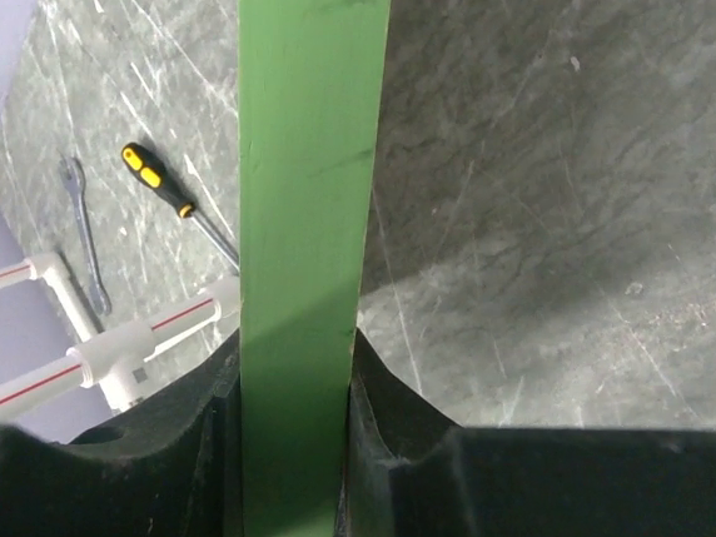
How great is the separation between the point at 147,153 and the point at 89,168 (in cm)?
15.2

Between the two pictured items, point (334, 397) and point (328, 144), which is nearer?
point (328, 144)

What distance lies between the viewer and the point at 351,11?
77 millimetres

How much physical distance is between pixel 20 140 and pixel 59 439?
0.458 metres

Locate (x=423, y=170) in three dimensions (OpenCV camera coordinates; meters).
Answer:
(0.045, -0.068, 0.384)

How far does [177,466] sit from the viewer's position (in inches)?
2.43

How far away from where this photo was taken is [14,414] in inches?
14.06

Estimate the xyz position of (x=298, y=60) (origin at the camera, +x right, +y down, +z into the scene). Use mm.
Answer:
(-9, -30, 79)

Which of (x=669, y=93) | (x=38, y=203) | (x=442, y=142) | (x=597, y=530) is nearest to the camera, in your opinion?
(x=597, y=530)

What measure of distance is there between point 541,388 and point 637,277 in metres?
0.107

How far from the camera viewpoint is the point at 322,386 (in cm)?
10.3

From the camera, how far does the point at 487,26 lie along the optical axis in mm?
326

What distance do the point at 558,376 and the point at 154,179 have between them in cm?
41.4

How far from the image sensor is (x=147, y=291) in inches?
26.27

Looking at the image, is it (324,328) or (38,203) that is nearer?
(324,328)

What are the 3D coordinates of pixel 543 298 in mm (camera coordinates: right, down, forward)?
(122, 20, 366)

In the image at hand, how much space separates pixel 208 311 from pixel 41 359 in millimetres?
527

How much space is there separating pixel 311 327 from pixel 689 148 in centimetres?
27.5

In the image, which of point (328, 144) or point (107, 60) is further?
point (107, 60)

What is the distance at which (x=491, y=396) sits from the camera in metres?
0.417

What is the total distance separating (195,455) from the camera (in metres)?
0.071

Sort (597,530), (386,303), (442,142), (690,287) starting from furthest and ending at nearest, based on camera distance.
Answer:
(386,303) > (442,142) > (690,287) > (597,530)

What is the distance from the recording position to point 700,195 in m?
0.296
